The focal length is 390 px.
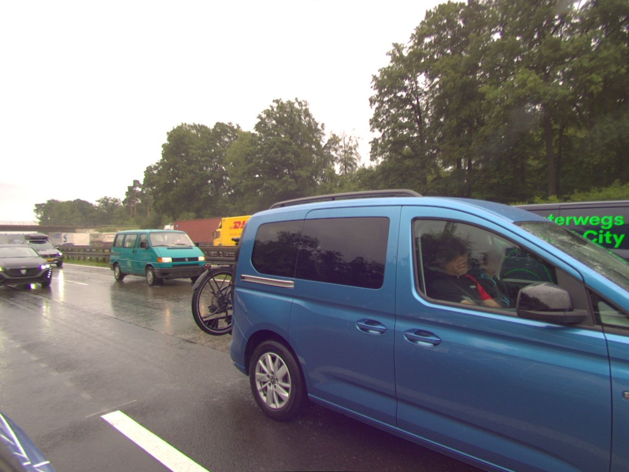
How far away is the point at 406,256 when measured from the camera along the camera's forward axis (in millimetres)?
2702

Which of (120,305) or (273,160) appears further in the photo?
(273,160)

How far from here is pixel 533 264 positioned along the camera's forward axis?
1.98 m

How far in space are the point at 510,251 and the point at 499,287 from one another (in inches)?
53.2

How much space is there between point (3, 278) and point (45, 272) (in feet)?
3.89

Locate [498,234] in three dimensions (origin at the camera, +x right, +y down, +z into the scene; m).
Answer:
(1.04, -0.01, 2.20)

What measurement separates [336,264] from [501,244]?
3.91ft

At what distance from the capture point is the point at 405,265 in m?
2.80

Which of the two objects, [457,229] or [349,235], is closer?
[457,229]

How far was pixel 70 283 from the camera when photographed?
14.7m

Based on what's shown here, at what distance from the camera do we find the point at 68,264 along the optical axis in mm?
28768

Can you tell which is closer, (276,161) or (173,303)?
(173,303)

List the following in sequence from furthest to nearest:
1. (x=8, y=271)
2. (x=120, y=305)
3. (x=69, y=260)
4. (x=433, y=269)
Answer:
(x=69, y=260) > (x=120, y=305) > (x=8, y=271) > (x=433, y=269)

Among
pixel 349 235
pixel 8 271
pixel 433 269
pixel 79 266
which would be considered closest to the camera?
pixel 433 269

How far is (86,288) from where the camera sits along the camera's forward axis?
12.9 m

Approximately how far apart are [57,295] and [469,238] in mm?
12218

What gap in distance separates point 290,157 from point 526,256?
2405 inches

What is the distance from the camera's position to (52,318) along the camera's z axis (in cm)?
776

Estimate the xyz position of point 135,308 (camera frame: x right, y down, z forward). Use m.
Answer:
(-6.17, 2.44, 13.65)

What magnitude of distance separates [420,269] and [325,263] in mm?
674

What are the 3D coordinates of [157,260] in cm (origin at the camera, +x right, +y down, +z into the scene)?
(-521, 80, 1316)

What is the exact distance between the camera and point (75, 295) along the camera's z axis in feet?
36.4

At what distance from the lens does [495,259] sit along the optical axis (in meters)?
2.14
